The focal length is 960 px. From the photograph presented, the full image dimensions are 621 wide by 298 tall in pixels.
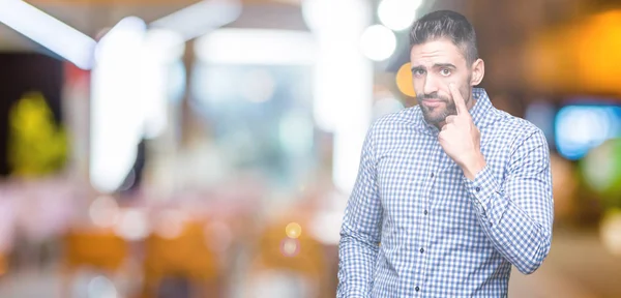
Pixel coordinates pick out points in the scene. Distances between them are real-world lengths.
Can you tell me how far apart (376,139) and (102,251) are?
499cm

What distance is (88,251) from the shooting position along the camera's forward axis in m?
6.75

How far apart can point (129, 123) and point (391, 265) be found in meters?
9.19

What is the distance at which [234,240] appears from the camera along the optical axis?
25.4 ft

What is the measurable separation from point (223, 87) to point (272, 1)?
6.70 m

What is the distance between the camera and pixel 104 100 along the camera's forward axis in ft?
34.9

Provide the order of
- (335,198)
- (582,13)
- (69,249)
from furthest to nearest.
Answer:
(582,13)
(335,198)
(69,249)

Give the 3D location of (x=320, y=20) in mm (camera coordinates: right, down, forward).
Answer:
(92, -1210, 9016)

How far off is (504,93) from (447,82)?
39.6 feet

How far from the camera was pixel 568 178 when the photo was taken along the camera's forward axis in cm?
1301

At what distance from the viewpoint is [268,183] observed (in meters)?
11.2

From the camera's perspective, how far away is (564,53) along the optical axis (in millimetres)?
12742

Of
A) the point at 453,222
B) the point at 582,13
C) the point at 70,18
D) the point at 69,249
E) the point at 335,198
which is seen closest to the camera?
the point at 453,222

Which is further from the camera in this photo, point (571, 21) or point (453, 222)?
point (571, 21)

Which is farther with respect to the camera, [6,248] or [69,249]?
[6,248]

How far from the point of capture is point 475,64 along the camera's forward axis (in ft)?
6.31

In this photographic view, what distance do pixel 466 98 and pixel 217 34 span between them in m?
11.0

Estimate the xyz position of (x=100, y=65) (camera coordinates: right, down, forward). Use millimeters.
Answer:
(-2303, -915, 10547)

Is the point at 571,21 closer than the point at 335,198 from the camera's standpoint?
No

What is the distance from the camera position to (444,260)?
198 centimetres

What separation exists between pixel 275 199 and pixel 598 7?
209 inches

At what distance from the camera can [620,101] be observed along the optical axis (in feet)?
40.9

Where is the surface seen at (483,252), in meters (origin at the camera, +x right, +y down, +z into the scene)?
(0.36, 0.21, 1.97)
